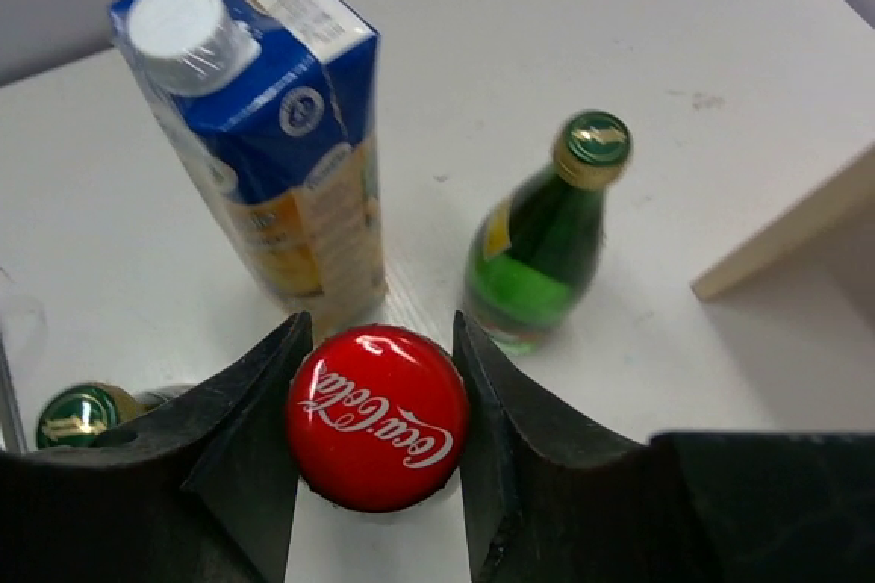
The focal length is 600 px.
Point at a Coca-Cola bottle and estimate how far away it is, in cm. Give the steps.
Position in the image: (377, 418)
Opposite edges: (376, 324), (376, 512)
Span in the image = 512 - 324 = 188 px
True span ≈ 2.8 cm
Distance from the camera = focal length × true span / span in the image = 600 × 2.8 / 188 = 8.9 cm
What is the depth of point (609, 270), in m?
0.401
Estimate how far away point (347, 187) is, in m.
0.237
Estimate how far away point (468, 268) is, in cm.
33.8
